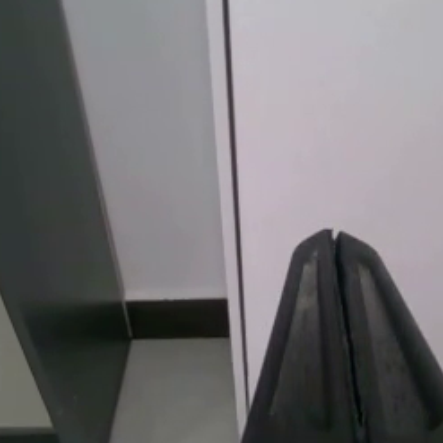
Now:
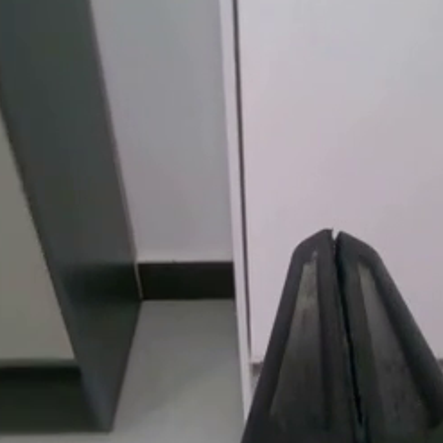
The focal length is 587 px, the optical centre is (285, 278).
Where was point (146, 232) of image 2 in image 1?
[134, 267]
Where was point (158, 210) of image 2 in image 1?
[148, 246]
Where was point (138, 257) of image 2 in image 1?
[127, 295]
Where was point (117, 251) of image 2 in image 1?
[100, 290]
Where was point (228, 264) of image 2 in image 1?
[222, 300]
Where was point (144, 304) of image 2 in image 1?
[133, 344]
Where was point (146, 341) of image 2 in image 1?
[135, 389]
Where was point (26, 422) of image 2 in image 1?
out of view
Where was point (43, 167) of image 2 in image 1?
[12, 220]
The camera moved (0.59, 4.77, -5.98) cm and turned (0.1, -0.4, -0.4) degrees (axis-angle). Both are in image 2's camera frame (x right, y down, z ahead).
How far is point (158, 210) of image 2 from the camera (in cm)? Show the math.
Same point in image 1: (148, 246)
Lens distortion: small
Without the rotation = (148, 246) rotated by (-0.1, 0.4, 0.4) degrees = (153, 246)
Disparity in y = 246 − 210 = 36 px
Pixels from centre = 246 − 278 = -32 px
Depth = (focal length × move down − pixels from centre × move ahead) / disparity = (587 × 4.77 − (-32) × (-5.98)) / 36 = (2799.99 − 191.36) / 36 = 2608.63 / 36 = 72.5 cm
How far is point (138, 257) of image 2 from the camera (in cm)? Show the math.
Same point in image 1: (127, 295)
Lens distortion: small
Without the rotation = (127, 295) rotated by (-0.1, 0.4, 0.4) degrees = (131, 295)
Disparity in y = 295 − 257 = 38 px
Pixels from centre = 295 − 278 = 17 px
Depth = (focal length × move down − pixels from centre × move ahead) / disparity = (587 × 4.77 − 17 × (-5.98)) / 38 = (2799.99 − (-101.66)) / 38 = 2901.65 / 38 = 76.4 cm
